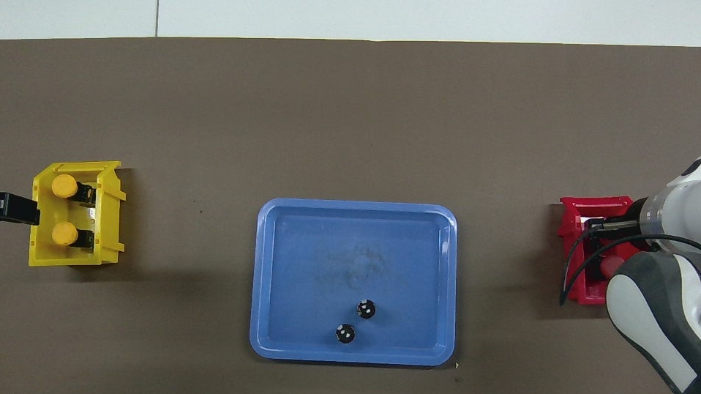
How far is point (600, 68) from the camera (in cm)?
89.0
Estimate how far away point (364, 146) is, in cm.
88.1
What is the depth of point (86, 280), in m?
0.847
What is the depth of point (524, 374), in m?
0.838
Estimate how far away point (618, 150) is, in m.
0.878
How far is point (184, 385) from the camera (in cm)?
83.7
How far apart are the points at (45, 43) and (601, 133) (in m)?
1.009
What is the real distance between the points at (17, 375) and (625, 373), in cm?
101.7
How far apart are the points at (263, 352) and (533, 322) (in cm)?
45.1
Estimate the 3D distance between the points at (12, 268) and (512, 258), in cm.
85.1
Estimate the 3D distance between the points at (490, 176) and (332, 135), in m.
0.286
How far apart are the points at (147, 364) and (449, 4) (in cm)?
82.5
